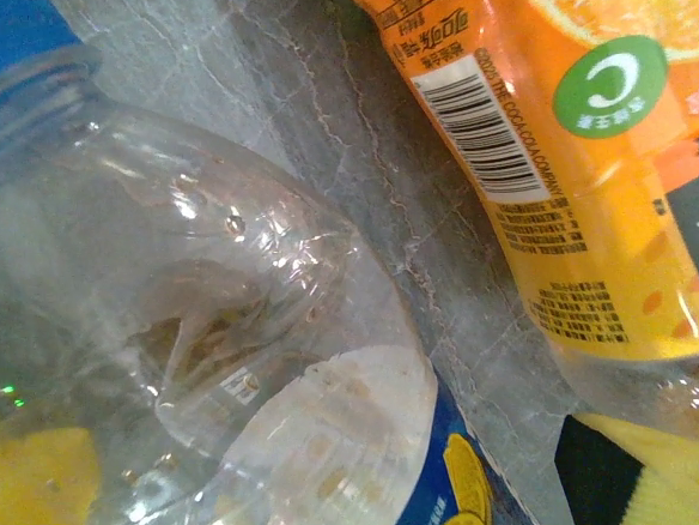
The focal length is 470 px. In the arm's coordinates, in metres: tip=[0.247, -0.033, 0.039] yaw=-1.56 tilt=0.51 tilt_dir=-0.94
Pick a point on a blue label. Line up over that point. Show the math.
Blue label: at (1, 22)
Spot straight below the gripper: (277, 385)
Offset right in the picture: about -0.050 m
Offset up in the picture: about 0.081 m
Picture right, in the arm's axes = (cos(yaw), sin(yaw)) = (cos(-1.56), sin(-1.56)) = (0.011, -1.000)
Picture up, in the arm's axes = (-sin(yaw), cos(yaw)) = (1.000, 0.011)
Move = offset right * picture right + offset up * picture up = -0.050 * (0.011, -1.000) + 0.081 * (1.000, 0.011) = (0.080, 0.051) m
Target = tip + move = (0.247, -0.033) + (0.080, 0.051) = (0.327, 0.018) m
Distance to move = sqrt(0.080^2 + 0.051^2) = 0.095 m
Lined up already (within 0.02 m)? 0.095 >= 0.02, so no
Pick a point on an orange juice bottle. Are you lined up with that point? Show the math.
Orange juice bottle: at (561, 85)
Spot straight below the gripper: (277, 385)
Offset right in the picture: about 0.036 m
Offset up in the picture: about 0.066 m
Picture right, in the arm's axes = (cos(yaw), sin(yaw)) = (cos(-1.56), sin(-1.56)) = (0.011, -1.000)
Picture up, in the arm's axes = (-sin(yaw), cos(yaw)) = (1.000, 0.011)
Move = offset right * picture right + offset up * picture up = 0.036 * (0.011, -1.000) + 0.066 * (1.000, 0.011) = (0.066, -0.035) m
Target = tip + move = (0.247, -0.033) + (0.066, -0.035) = (0.313, -0.068) m
Distance to move = sqrt(0.066^2 + (-0.035)^2) = 0.075 m
Lined up (within 0.02 m)? 0.075 >= 0.02, so no
